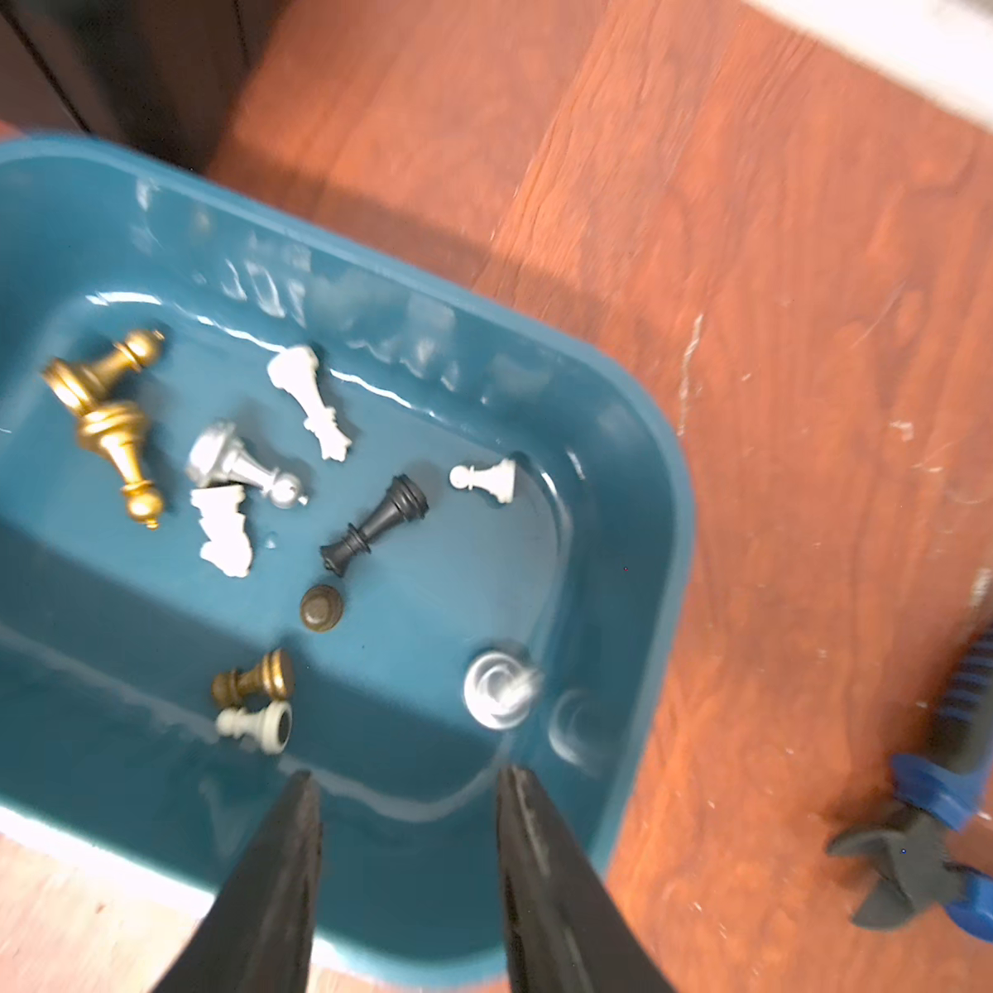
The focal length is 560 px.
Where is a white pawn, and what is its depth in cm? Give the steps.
Pixel: (263, 726)
Opposite edges: (217, 727), (290, 727)
Span in the image = 290 - 217 = 73 px
True span ≈ 2.6 cm
Distance = focal length * true span / span in the image = 560 * 2.6 / 73 = 19.9 cm
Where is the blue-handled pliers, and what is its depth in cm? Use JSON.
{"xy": [903, 836], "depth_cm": 19.7}
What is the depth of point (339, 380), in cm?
22.4
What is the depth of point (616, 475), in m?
0.189
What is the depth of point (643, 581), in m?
0.171
